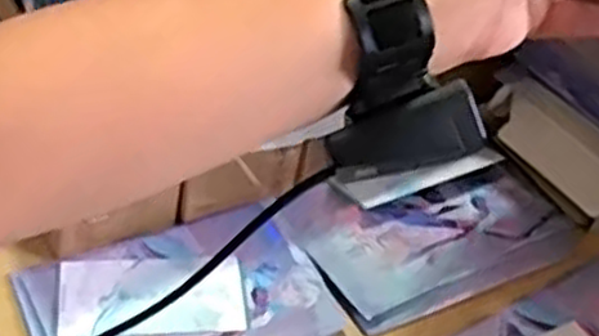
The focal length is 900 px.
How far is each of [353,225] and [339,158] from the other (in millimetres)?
212

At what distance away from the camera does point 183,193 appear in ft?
1.952

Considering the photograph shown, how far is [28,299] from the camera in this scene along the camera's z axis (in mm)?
549

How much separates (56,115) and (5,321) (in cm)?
24.9

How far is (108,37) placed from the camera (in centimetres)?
35.6

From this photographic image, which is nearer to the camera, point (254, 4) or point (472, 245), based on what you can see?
point (254, 4)

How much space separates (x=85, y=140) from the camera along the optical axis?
1.146ft

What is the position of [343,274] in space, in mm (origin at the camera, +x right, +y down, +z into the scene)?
(29, 70, 589)

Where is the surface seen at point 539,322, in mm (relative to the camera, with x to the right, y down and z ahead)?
(154, 100, 586)

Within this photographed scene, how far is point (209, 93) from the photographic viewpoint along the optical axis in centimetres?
37.4

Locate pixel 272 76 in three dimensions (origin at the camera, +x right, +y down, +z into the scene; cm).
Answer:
(-1.2, -3.9, 38.5)

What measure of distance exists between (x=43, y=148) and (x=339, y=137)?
0.137 m

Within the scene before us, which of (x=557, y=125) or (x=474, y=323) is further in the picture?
(x=557, y=125)

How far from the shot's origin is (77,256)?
0.568 meters

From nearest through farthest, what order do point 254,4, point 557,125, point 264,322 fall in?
1. point 254,4
2. point 264,322
3. point 557,125

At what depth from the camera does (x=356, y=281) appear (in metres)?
0.586

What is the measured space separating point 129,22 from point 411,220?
1.046ft

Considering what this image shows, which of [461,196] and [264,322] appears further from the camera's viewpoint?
[461,196]

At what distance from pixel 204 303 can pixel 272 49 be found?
0.731 ft

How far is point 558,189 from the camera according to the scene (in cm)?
68.1

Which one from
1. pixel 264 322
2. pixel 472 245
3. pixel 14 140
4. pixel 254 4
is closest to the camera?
pixel 14 140

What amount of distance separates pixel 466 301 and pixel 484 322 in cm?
1.8

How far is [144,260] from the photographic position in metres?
0.574
